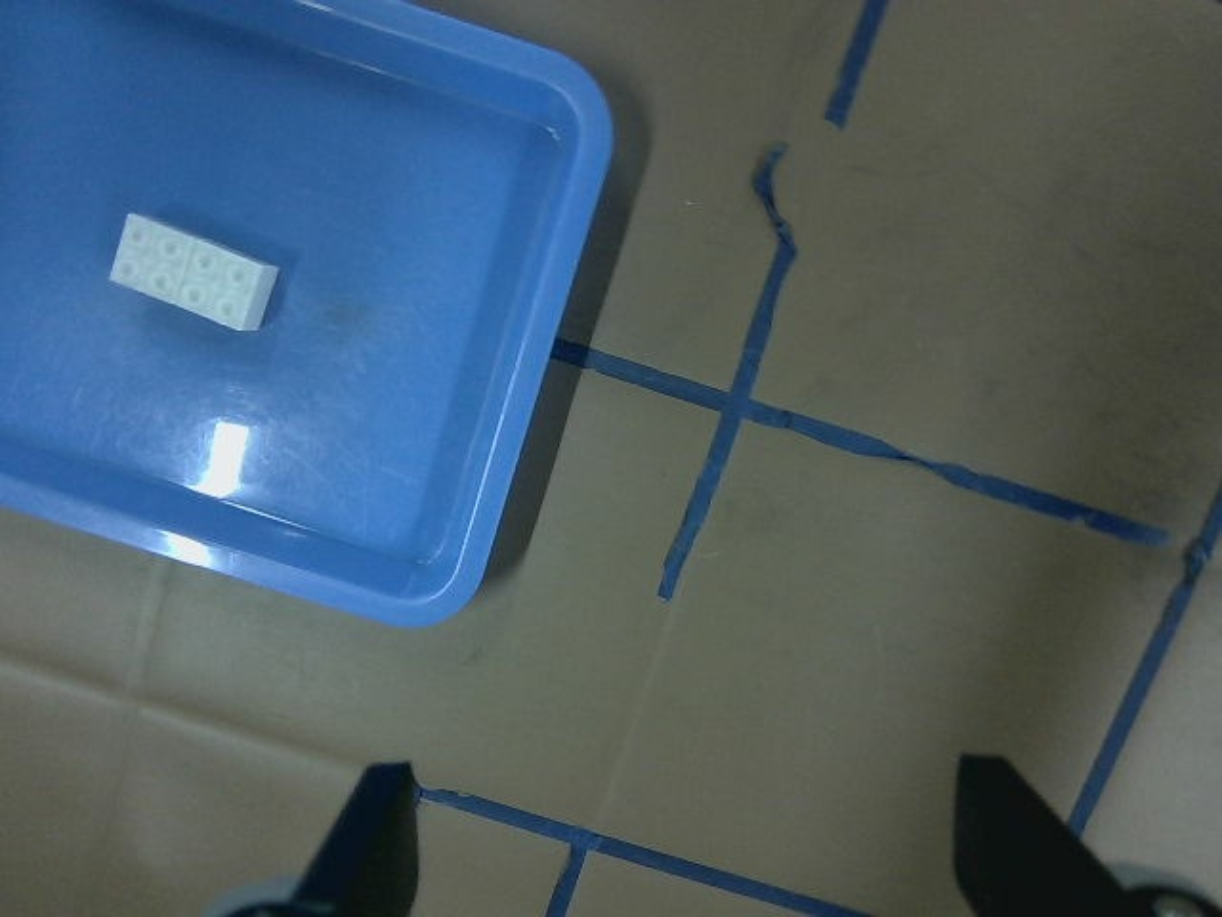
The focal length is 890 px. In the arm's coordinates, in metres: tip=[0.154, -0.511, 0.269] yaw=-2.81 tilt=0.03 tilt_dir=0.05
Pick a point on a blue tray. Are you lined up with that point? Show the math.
Blue tray: pixel (401, 153)
Going straight down, the gripper lands at: (660, 520)
Gap right in the image ≈ -0.116 m
Gap up in the image ≈ 0.174 m
Image right, in the arm's axes = (cos(yaw), sin(yaw)) = (cos(-2.81), sin(-2.81)) = (-0.946, -0.326)
Image up, in the arm's axes = (-sin(yaw), cos(yaw)) = (0.326, -0.946)
Move = gap right × image right + gap up × image up = -0.116 × (-0.946, -0.326) + 0.174 × (0.326, -0.946) = (0.166, -0.127) m
Target = tip + move = (0.154, -0.511) + (0.166, -0.127) = (0.320, -0.638) m
Length of the move = √(0.166² + (-0.127)²) = 0.209 m
Lined up (within 0.02 m)? 0.209 ≥ 0.02, so no
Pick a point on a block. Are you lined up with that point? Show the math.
Block: pixel (172, 266)
Going straight down, the gripper lands at: (660, 520)
Gap right in the image ≈ -0.219 m
Gap up in the image ≈ 0.124 m
Image right, in the arm's axes = (cos(yaw), sin(yaw)) = (cos(-2.81), sin(-2.81)) = (-0.946, -0.326)
Image up, in the arm's axes = (-sin(yaw), cos(yaw)) = (0.326, -0.946)
Move = gap right × image right + gap up × image up = -0.219 × (-0.946, -0.326) + 0.124 × (0.326, -0.946) = (0.248, -0.046) m
Target = tip + move = (0.154, -0.511) + (0.248, -0.046) = (0.402, -0.557) m
Length of the move = √(0.248² + (-0.046)²) = 0.252 m
Lined up (within 0.02 m)? 0.252 ≥ 0.02, so no
